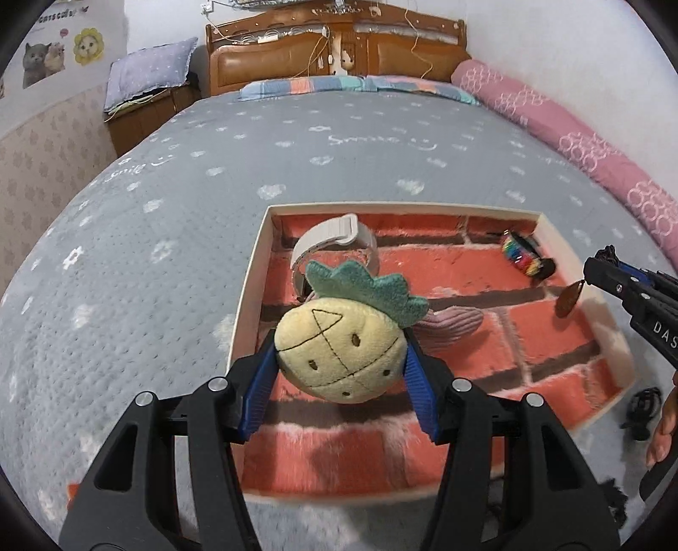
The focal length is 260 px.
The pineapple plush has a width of 4.9 cm.
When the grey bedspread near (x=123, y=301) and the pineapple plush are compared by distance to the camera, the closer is the pineapple plush.
